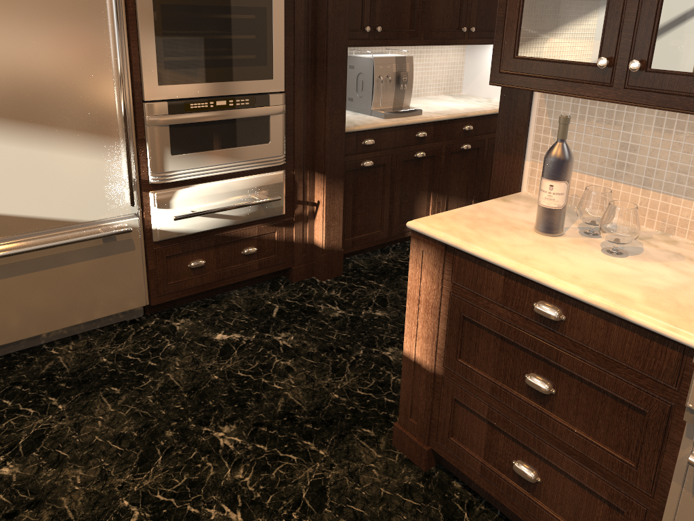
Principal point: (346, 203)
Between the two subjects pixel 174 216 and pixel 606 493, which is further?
pixel 174 216

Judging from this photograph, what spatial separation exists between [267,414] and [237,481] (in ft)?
1.20

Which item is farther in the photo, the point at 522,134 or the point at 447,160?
the point at 447,160

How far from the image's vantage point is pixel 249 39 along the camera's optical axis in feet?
9.82

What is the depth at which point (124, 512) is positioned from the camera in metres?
1.94

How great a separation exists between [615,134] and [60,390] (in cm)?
241

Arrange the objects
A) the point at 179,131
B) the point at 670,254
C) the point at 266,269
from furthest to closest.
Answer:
the point at 266,269, the point at 179,131, the point at 670,254

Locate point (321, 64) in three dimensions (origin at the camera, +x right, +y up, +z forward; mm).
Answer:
(-138, 755, 3251)

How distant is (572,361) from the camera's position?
1.60 meters

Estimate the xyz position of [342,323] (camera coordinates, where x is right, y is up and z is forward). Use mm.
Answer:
(-23, -626, 3139)

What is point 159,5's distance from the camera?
2.68 meters

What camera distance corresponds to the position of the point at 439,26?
4.16 meters

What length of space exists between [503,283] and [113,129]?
73.9 inches

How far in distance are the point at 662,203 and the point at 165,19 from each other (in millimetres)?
2166

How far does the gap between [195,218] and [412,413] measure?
1.50 m

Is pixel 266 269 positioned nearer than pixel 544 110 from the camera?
No

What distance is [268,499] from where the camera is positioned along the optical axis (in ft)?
6.59

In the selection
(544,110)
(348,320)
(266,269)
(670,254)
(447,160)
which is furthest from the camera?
(447,160)

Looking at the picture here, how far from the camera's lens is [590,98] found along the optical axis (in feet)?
5.76

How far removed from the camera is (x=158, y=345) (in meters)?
2.88

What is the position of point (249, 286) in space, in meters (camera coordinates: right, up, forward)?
(-0.57, -0.49, 3.51)

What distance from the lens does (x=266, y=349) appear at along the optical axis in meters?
2.88

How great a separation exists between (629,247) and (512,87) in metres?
0.62
